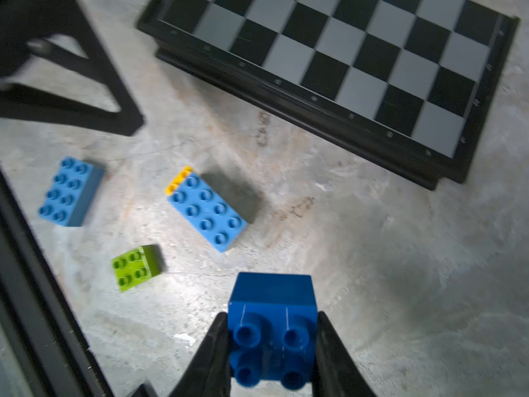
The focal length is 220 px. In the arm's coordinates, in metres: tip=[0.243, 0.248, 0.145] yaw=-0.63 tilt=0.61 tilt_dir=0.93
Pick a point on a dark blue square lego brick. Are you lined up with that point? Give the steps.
Dark blue square lego brick: pixel (271, 321)
Where the gripper would land if lowered straight down: (269, 323)
Error right in the picture ≈ 0.001 m
Error up in the picture ≈ 0.008 m
Picture right, in the arm's axes = (cos(yaw), sin(yaw)) = (cos(-0.63), sin(-0.63)) = (0.808, -0.589)
Picture up, in the arm's axes = (-sin(yaw), cos(yaw)) = (0.589, 0.808)
Move = error right · picture right + error up · picture up = 0.001 · (0.808, -0.589) + 0.008 · (0.589, 0.808) = (0.006, 0.006) m
Target = tip + move = (0.243, 0.248) + (0.006, 0.006) = (0.249, 0.254) m
Length of the move = √(0.006² + 0.006²) = 0.008 m
Lined up (within 0.02 m)? 0.008 < 0.02, so yes
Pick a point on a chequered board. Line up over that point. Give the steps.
Chequered board: pixel (392, 58)
Where the gripper would land if lowered straight down: (269, 323)
Error right in the picture ≈ 0.121 m
Error up in the picture ≈ 0.194 m
Picture right, in the arm's axes = (cos(yaw), sin(yaw)) = (cos(-0.63), sin(-0.63)) = (0.808, -0.589)
Picture up, in the arm's axes = (-sin(yaw), cos(yaw)) = (0.589, 0.808)
Move = error right · picture right + error up · picture up = 0.121 · (0.808, -0.589) + 0.194 · (0.589, 0.808) = (0.212, 0.085) m
Target = tip + move = (0.243, 0.248) + (0.212, 0.085) = (0.455, 0.333) m
Length of the move = √(0.212² + 0.085²) = 0.228 m
Already lined up (within 0.02 m)? 0.228 ≥ 0.02, so no
